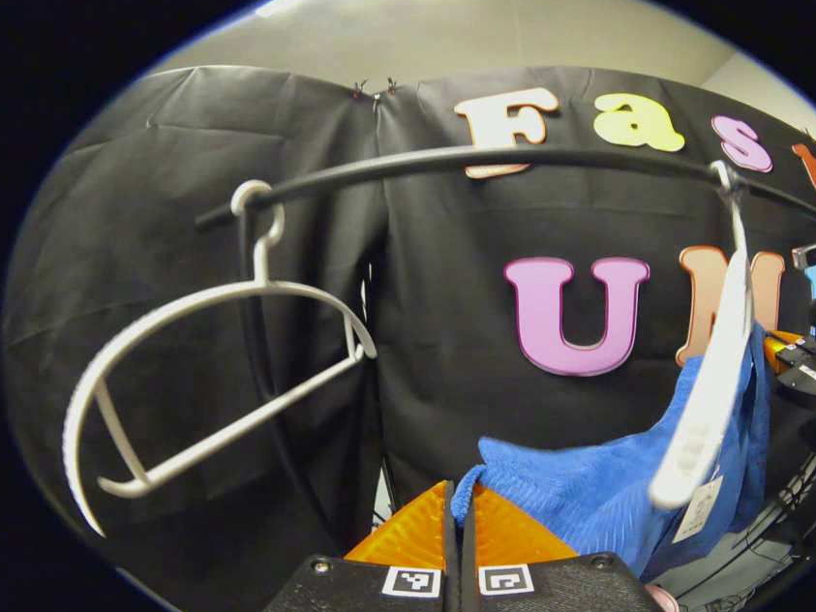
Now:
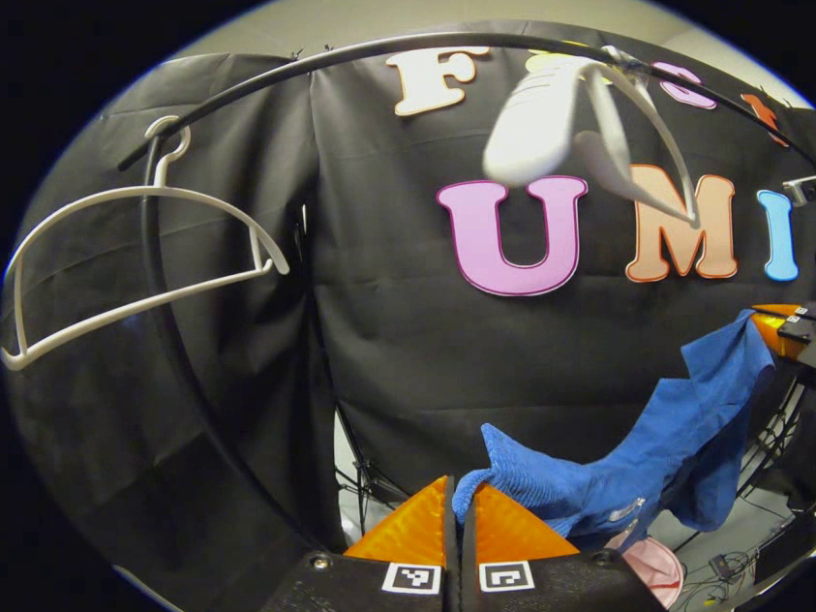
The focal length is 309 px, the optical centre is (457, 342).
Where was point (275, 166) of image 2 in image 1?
[345, 217]
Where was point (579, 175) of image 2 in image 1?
[643, 259]
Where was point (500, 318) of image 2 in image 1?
[554, 394]
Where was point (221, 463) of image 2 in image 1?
[270, 506]
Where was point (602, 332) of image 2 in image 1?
[646, 411]
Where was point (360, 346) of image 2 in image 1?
[415, 407]
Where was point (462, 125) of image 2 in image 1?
[533, 196]
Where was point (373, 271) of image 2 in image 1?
[436, 338]
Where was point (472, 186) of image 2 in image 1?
[540, 264]
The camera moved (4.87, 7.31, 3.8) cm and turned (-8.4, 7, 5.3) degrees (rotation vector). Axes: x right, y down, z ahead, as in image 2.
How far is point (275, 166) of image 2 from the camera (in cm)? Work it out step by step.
Same point in image 1: (345, 217)
Lens distortion: too large to triangulate
Depth by eye ≈ 49.1 cm
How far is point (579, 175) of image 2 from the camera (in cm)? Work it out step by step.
Same point in image 1: (643, 259)
Lens distortion: too large to triangulate
Depth by eye ≈ 51.1 cm
